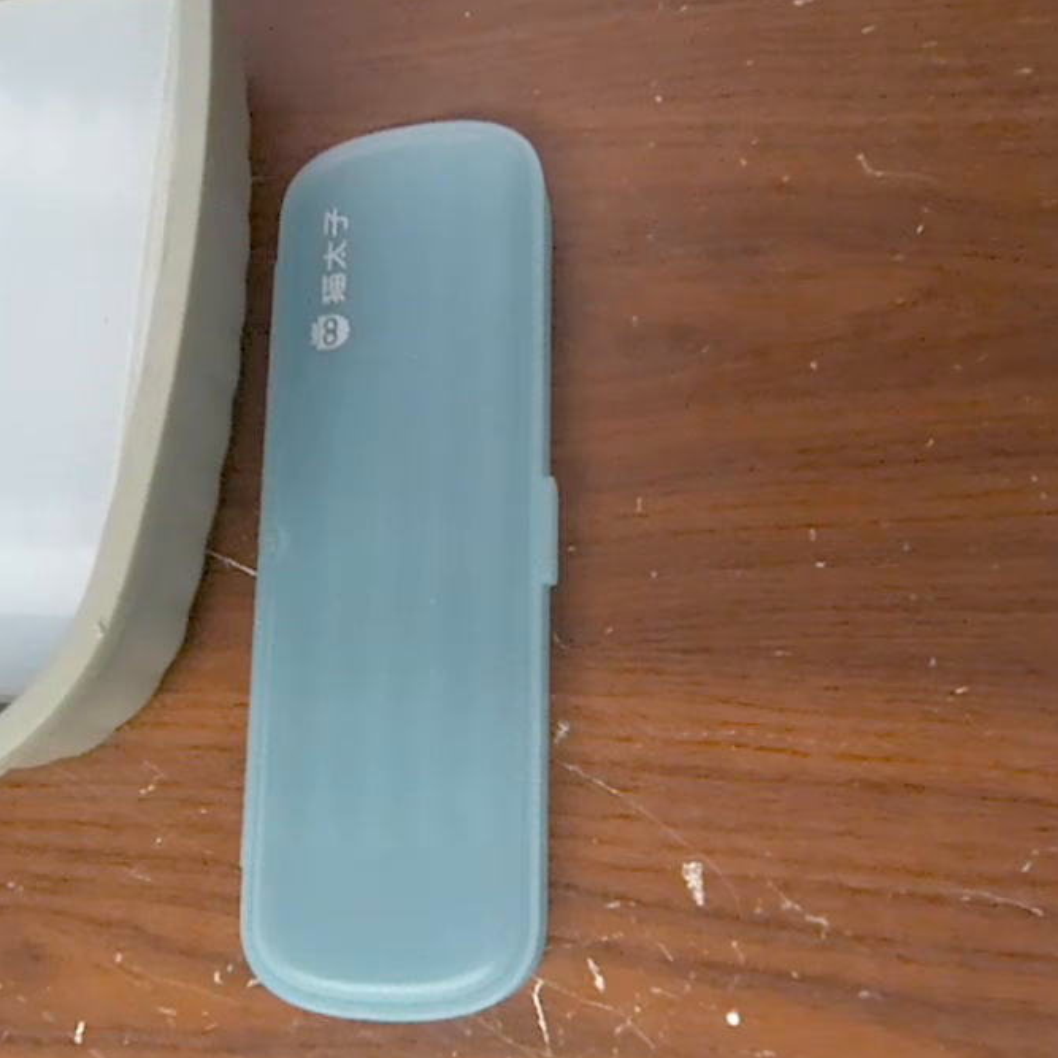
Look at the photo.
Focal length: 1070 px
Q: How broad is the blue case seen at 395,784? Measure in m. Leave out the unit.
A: 0.07
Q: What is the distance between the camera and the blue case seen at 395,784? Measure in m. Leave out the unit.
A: 0.25
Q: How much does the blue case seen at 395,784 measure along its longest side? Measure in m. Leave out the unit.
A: 0.21
